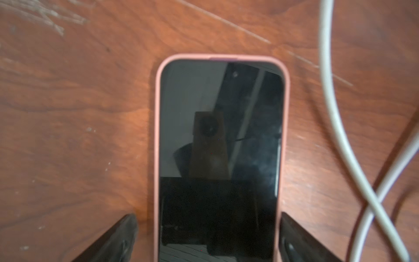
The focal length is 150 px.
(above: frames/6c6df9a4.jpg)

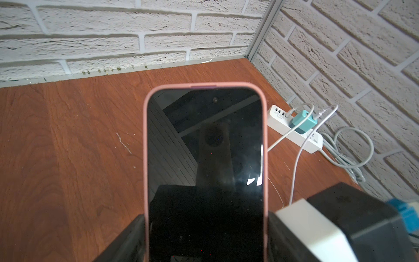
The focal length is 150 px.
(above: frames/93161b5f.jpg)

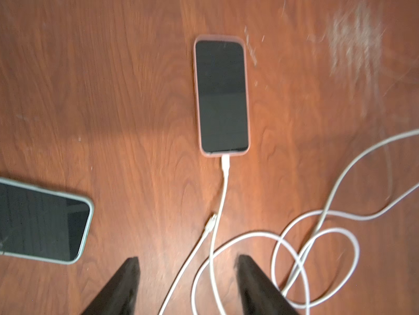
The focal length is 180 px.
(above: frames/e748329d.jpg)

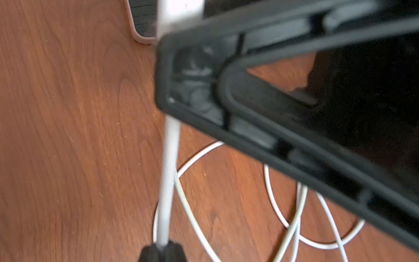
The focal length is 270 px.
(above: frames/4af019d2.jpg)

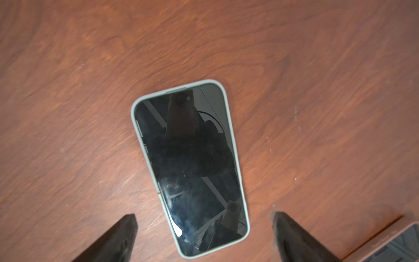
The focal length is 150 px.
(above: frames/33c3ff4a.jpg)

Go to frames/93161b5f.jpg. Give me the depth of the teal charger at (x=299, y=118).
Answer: Roughly 35.3 cm
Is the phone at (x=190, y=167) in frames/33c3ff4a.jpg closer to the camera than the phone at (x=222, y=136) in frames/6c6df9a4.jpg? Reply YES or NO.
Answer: NO
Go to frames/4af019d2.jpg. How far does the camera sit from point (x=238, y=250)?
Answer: Roughly 25.6 cm
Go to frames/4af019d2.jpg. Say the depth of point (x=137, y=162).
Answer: Roughly 23.5 cm
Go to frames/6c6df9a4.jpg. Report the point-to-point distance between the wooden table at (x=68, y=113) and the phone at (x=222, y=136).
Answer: Roughly 10.0 cm
